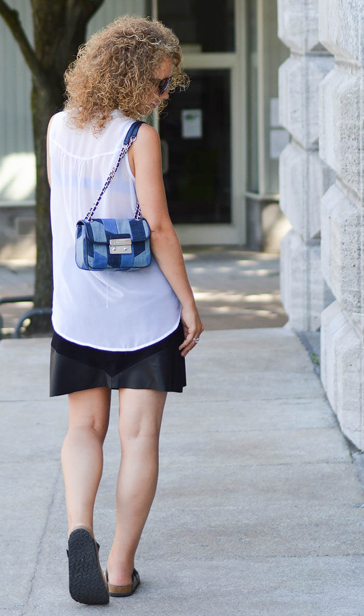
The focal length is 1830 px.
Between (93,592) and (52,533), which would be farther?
(52,533)

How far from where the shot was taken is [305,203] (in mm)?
12385

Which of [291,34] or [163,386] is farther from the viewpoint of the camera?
[291,34]

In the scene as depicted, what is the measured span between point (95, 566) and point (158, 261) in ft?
3.10

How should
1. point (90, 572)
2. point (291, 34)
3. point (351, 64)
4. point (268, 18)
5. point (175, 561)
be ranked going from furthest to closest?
point (268, 18)
point (291, 34)
point (351, 64)
point (175, 561)
point (90, 572)

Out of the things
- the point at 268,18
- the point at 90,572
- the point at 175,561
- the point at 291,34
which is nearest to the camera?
the point at 90,572

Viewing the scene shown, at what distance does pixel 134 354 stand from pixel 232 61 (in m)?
22.9

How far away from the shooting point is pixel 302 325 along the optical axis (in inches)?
505

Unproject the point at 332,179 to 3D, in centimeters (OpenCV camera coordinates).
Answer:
(98, -84, 1190)

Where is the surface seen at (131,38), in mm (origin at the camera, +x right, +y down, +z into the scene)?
(-150, -805, 5453)

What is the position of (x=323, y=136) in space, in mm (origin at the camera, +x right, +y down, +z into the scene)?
(694, -843, 8987)

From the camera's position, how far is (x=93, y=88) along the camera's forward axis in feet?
17.9

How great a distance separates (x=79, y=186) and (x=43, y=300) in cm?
1162

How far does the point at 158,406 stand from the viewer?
5662mm

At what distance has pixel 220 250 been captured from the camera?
28.1 metres

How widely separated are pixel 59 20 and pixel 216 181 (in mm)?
12828

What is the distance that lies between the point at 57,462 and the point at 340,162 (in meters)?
1.88

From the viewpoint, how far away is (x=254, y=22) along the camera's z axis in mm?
27417

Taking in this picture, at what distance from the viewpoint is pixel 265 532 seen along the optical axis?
6723 mm

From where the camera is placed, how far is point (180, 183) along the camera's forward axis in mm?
28996

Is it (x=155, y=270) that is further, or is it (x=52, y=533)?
(x=52, y=533)

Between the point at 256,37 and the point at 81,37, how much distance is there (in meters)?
10.7

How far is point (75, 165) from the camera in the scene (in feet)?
18.0
